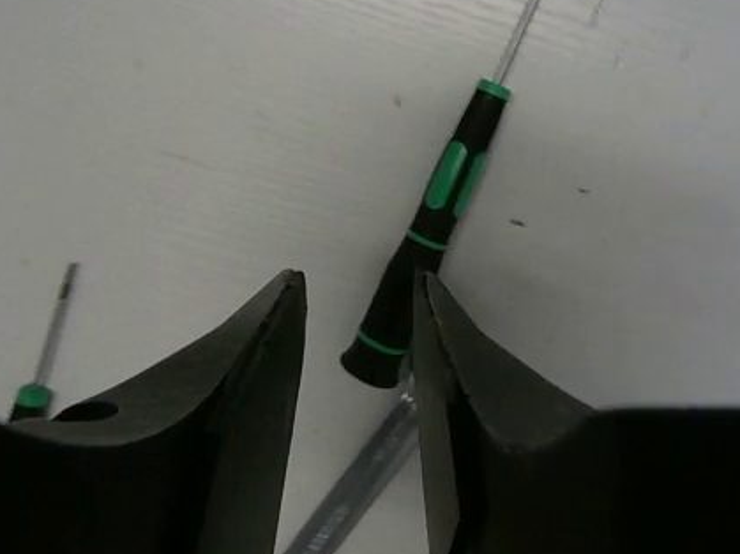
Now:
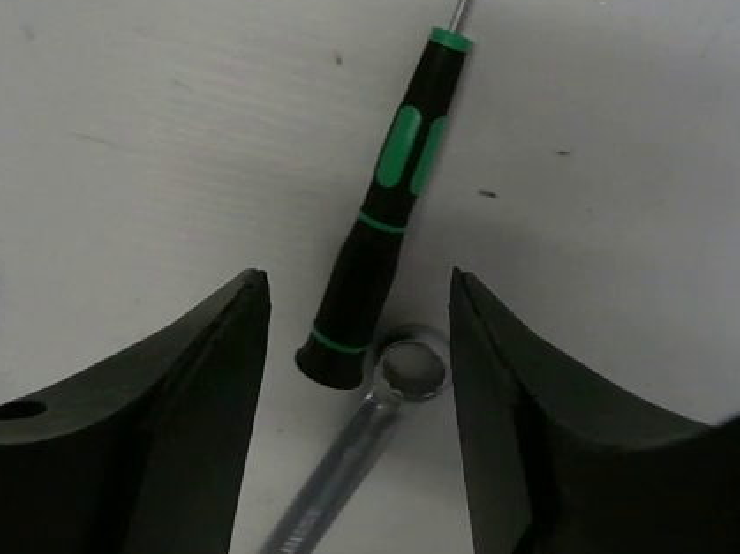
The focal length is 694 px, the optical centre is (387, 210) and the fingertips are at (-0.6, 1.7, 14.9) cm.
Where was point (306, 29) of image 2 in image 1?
[374, 75]
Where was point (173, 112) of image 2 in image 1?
[253, 137]
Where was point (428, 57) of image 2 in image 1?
[475, 102]
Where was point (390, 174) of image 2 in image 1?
[437, 198]
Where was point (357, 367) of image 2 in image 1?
[395, 370]
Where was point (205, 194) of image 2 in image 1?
[272, 211]
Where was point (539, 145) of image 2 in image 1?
[562, 184]
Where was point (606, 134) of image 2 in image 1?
[619, 178]
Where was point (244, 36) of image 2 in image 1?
[321, 77]
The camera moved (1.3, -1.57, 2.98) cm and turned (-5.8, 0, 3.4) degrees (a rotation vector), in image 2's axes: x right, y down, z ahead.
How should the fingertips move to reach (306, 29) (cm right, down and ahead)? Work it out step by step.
Match in image 1: (374, 75)
Lens distortion: small
With the camera's turn undone = (374, 75) rotated by (5.8, 0, -3.4) degrees = (363, 1)
Parallax in x = 363 − 306 = 57 px
Pixels from centre = 363 − 387 = -24 px
Depth = (focal length × move right − pixels from centre × move ahead) ÷ parallax = (694 × 1.3 − (-24) × 2.98) ÷ 57 = (902.2 − (-71.52)) ÷ 57 = 973.72 ÷ 57 = 17.1 cm
Right of the camera = (x − centre x) × depth ÷ focal length = (306 − 387) × 17.1 ÷ 694 = -2.0 cm
Down from the camera = (y − centre y) × depth ÷ focal length = (29 − 210) × 17.1 ÷ 694 = -4.5 cm
From the fingertips = (right, down, depth) − fingertips = (-2.0, -4.5, 17.1) − (-0.6, 1.7, 14.9) = (-1.4, -6.2, 2.2) cm
Between the fingers? no
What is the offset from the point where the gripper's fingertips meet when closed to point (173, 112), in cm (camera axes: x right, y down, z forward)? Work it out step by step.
Match in image 1: (253, 137)
Lens distortion: small
With the camera's turn undone = (253, 137) rotated by (5.8, 0, -3.4) degrees = (245, 73)
Parallax in x = 245 − 173 = 72 px
Pixels from centre = 245 − 387 = -142 px
Depth = (focal length × move right − pixels from centre × move ahead) ÷ parallax = (694 × 1.3 − (-142) × 2.98) ÷ 72 = (902.2 − (-423.16)) ÷ 72 = 1325.36 ÷ 72 = 18.4 cm
Right of the camera = (x − centre x) × depth ÷ focal length = (173 − 387) × 18.4 ÷ 694 = -5.7 cm
Down from the camera = (y − centre y) × depth ÷ focal length = (112 − 210) × 18.4 ÷ 694 = -2.6 cm
From the fingertips = (right, down, depth) − fingertips = (-5.7, -2.6, 18.4) − (-0.6, 1.7, 14.9) = (-5.1, -4.3, 3.5) cm
Between the fingers? no
